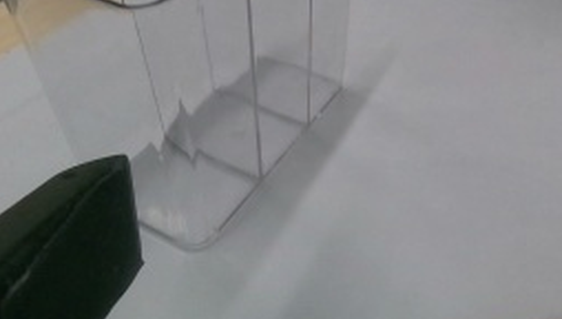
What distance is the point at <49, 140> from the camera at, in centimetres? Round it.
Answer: 23 centimetres.
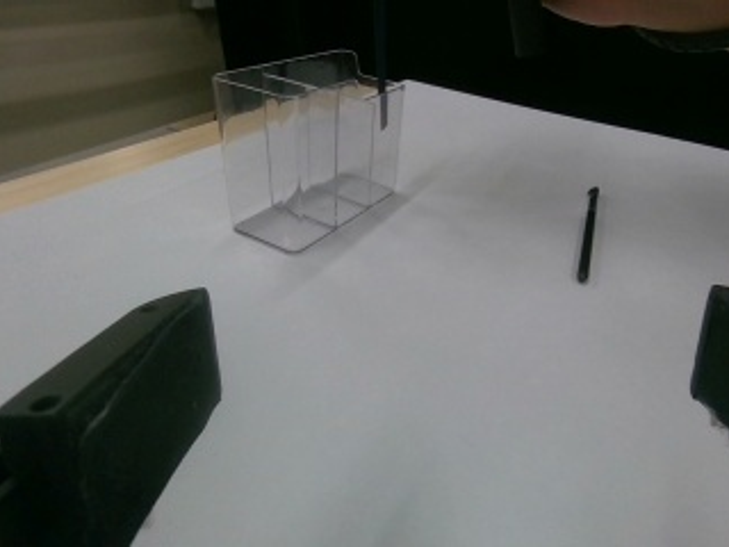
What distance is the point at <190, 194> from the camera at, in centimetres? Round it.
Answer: 39 centimetres.
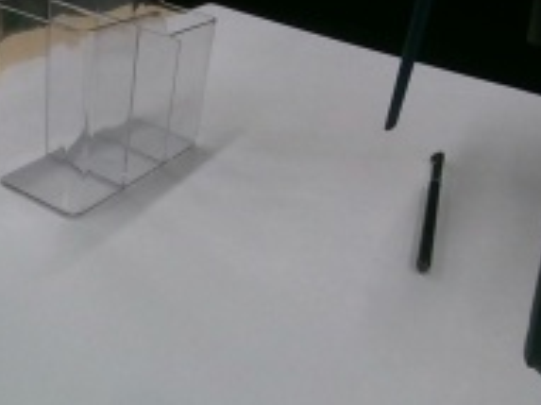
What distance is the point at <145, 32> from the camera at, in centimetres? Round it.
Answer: 31 centimetres.
